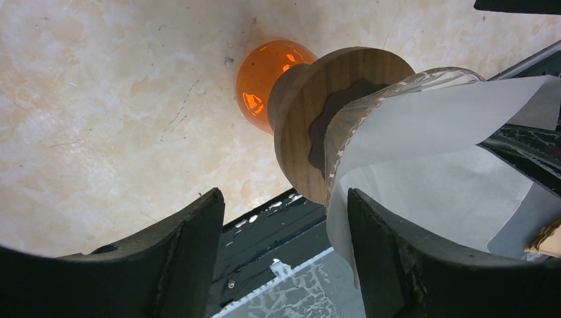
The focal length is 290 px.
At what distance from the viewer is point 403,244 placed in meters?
0.081

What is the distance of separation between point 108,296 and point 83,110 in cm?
24.0

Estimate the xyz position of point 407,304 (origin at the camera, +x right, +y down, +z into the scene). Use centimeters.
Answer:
(3.3, 3.9, 7.7)

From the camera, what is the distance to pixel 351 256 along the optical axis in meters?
0.132

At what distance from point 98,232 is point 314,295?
0.320 m

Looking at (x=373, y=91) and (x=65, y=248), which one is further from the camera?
(x=65, y=248)

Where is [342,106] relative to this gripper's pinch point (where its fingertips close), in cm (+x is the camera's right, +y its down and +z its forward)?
(3.2, -4.9, 0.9)

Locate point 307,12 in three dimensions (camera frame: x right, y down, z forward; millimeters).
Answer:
(21, -139, 270)

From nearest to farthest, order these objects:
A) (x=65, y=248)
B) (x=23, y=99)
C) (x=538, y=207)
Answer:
(x=23, y=99) → (x=65, y=248) → (x=538, y=207)

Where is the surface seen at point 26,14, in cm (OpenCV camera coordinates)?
(-18.4, -10.3, 20.2)

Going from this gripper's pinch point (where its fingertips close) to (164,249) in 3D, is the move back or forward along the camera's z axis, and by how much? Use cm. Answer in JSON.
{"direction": "back", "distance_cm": 7.3}

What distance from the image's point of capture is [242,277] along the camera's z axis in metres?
0.380

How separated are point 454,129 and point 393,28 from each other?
23.6 cm

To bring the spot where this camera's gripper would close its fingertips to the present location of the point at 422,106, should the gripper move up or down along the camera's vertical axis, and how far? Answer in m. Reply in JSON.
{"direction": "up", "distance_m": 0.041}

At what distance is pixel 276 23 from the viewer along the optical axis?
264 mm

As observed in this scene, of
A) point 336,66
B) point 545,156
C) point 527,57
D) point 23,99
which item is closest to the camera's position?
point 545,156

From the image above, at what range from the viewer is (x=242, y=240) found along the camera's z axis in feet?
1.175

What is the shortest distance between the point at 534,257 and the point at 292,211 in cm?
66.4

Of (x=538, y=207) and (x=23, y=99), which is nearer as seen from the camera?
(x=23, y=99)

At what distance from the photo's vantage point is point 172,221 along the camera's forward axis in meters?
0.099

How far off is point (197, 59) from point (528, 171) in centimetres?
24.6

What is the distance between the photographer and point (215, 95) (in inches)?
10.74

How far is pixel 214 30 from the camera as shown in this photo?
0.816 ft

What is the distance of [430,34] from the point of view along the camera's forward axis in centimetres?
32.8

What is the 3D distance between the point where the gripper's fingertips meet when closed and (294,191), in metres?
0.210

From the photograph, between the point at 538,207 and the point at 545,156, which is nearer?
the point at 545,156

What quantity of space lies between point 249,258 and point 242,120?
0.609ft
